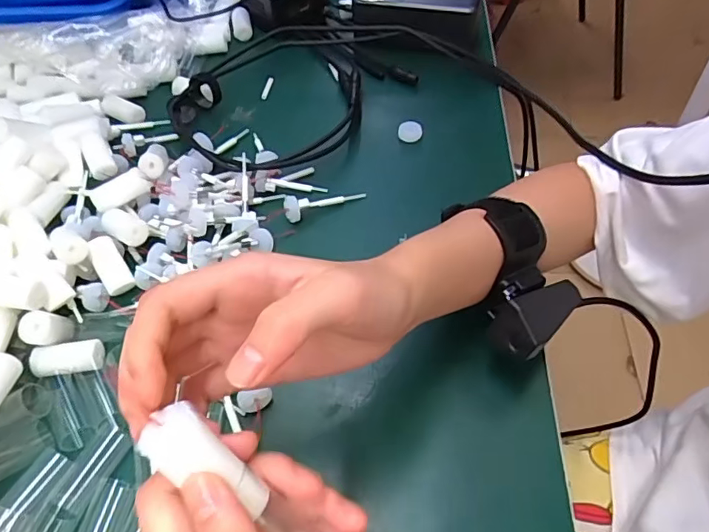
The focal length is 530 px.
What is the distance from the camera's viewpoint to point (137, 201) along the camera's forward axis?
0.425m

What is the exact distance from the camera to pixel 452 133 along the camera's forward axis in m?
0.489

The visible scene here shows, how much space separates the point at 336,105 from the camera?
1.807ft

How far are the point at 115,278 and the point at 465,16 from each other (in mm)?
408

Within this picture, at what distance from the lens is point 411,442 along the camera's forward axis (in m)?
0.320

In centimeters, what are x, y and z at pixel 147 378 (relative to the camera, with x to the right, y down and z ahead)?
(-7.3, 4.0, 18.6)

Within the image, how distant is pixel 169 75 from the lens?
540mm

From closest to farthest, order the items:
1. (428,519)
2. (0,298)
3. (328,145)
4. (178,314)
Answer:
(178,314) → (428,519) → (0,298) → (328,145)

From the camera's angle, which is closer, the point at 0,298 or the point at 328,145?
the point at 0,298

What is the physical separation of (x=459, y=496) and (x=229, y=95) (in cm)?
40.8

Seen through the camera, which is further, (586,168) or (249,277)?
(586,168)

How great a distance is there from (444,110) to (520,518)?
35.2 centimetres

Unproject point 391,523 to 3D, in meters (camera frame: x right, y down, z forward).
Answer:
(0.020, 0.141, 0.289)

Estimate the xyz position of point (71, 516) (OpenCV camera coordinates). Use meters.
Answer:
(-0.160, 0.141, 0.298)

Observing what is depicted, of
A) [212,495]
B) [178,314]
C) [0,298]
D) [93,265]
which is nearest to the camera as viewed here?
[212,495]

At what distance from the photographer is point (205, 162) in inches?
17.53

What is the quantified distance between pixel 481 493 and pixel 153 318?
0.208 metres

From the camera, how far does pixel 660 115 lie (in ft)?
7.122

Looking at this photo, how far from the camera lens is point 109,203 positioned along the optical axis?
0.409 meters

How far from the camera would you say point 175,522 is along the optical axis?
178mm

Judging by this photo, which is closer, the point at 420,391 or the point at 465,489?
the point at 465,489

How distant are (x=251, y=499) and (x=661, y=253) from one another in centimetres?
29.2

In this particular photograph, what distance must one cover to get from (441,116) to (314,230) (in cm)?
17.2
